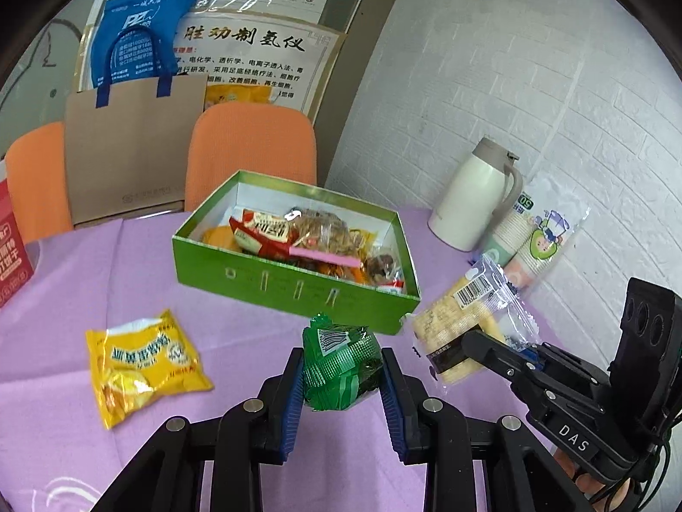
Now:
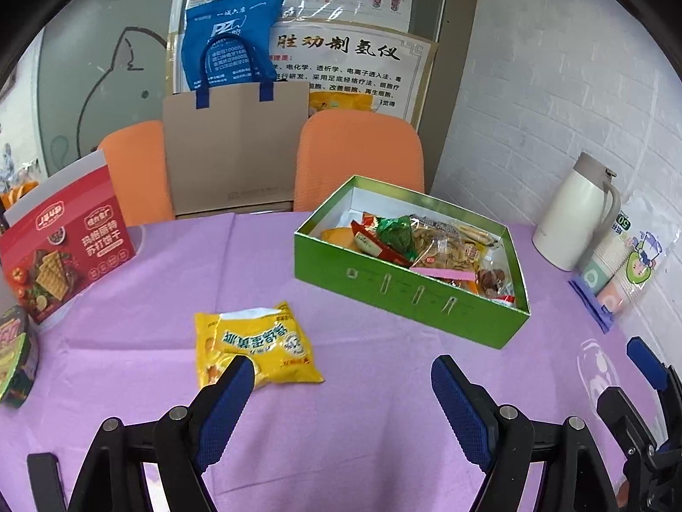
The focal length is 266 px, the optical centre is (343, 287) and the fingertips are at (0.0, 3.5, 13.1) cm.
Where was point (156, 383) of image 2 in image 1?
[66, 409]
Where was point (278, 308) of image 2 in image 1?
[160, 317]
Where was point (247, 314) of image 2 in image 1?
[131, 327]
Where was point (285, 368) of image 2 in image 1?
[172, 379]
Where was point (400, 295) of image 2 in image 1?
[280, 291]
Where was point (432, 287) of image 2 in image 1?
[311, 281]
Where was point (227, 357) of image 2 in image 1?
[117, 374]
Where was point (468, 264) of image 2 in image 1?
[353, 251]
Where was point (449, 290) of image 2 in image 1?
[329, 282]
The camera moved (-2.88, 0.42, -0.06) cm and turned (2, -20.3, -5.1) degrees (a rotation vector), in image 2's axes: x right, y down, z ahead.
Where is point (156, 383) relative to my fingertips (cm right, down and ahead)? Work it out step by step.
In image 1: (66, 409)
Lens distortion: too large to triangulate
Estimated depth ≈ 20.3 cm
Right of the camera ≈ -18.6 cm
Down from the camera ≈ 9.6 cm
From the fingertips = (right, down, depth) − fingertips = (-18.6, 9.6, 20.3) − (0.0, 3.5, 13.1) = (-18.6, 6.1, 7.2) cm
Between the fingers? no
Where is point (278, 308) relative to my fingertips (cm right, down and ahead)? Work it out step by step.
In image 1: (160, 317)
Lens distortion: too large to triangulate
Estimated depth ≈ 25.4 cm
Right of the camera ≈ -6.4 cm
Down from the camera ≈ 2.1 cm
From the fingertips = (right, down, depth) − fingertips = (-6.4, 2.1, 25.4) − (0.0, 3.5, 13.1) = (-6.4, -1.4, 12.3) cm
Between the fingers? no
